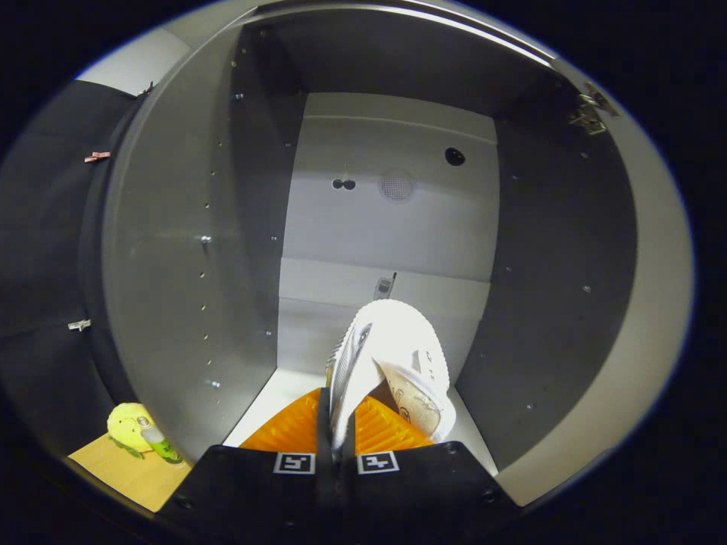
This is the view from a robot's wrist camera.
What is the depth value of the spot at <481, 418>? 295 millimeters
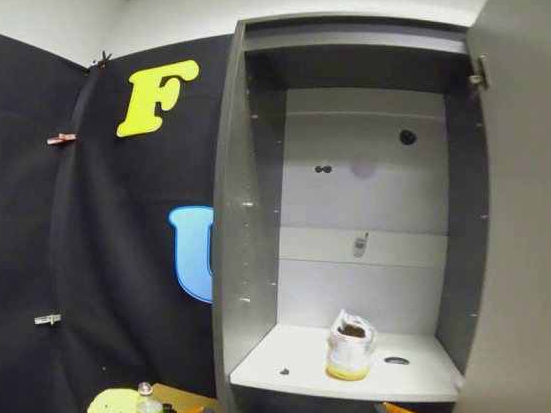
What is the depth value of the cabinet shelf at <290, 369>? 448 millimeters
